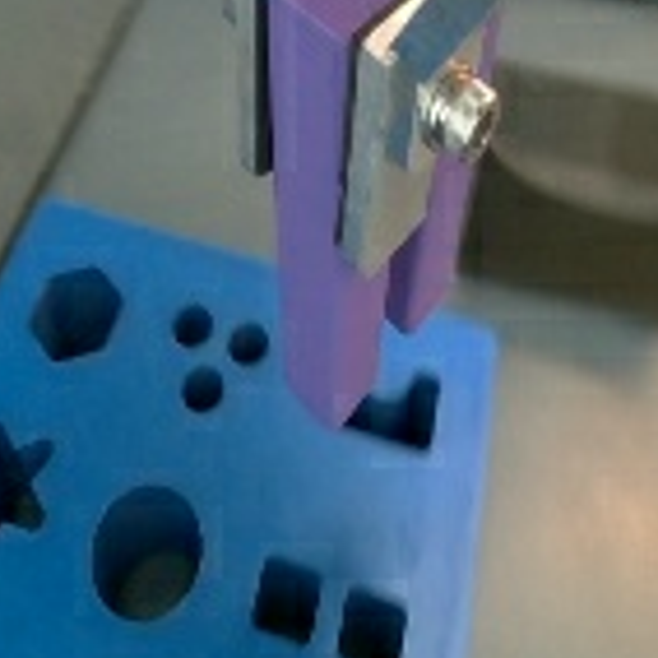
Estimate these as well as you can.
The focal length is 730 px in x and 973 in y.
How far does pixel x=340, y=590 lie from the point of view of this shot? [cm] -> 27.5
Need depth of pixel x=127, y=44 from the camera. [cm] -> 49.6
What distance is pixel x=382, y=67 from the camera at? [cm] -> 11.7
